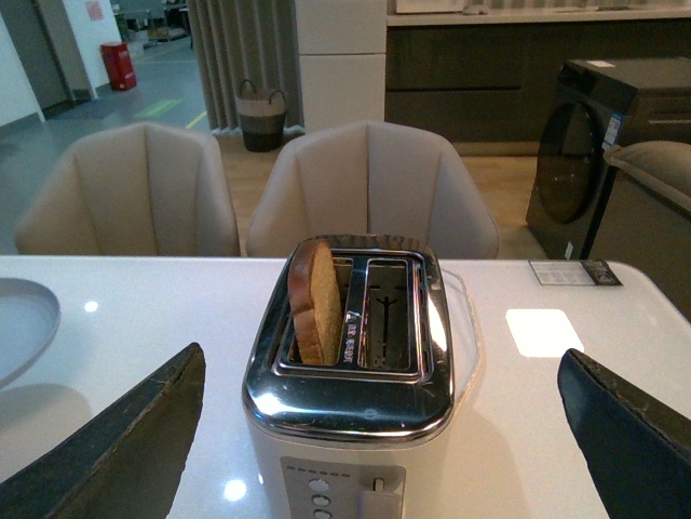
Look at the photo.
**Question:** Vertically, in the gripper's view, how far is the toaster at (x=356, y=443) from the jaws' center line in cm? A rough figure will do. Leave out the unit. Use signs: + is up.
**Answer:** -16

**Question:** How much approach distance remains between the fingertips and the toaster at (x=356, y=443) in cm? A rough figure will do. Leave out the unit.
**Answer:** 10

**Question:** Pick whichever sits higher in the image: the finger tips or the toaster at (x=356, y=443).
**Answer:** the finger tips

